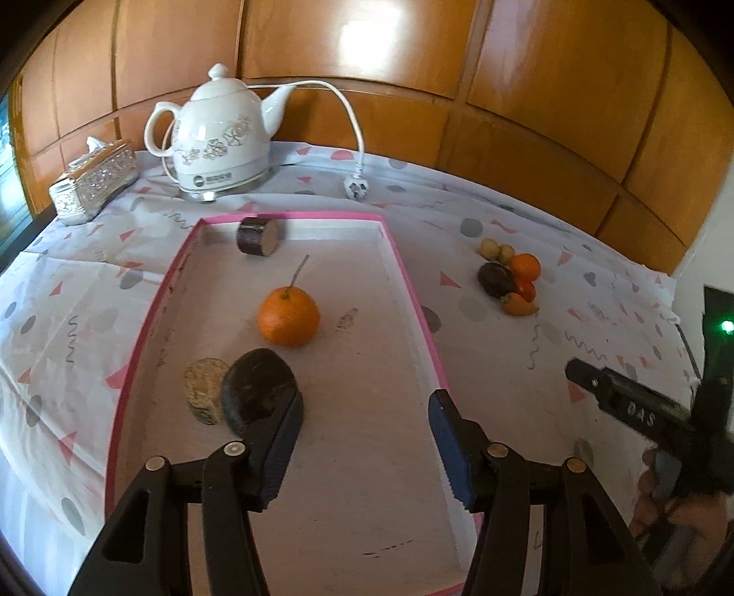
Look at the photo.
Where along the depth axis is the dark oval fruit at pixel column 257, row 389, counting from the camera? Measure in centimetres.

Roughly 13.1 centimetres.

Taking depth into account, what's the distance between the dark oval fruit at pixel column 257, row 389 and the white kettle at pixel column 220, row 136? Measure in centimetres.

Roughly 32.1 centimetres.

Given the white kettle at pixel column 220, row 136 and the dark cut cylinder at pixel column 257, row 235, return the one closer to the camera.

The dark cut cylinder.

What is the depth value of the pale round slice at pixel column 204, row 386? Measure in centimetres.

Roughly 13.3 centimetres.

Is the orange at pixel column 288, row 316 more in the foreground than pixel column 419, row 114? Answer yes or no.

Yes.

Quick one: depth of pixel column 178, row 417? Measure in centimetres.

Roughly 13.9 centimetres.

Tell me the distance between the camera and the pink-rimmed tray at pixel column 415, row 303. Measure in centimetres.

Roughly 19.4 centimetres.

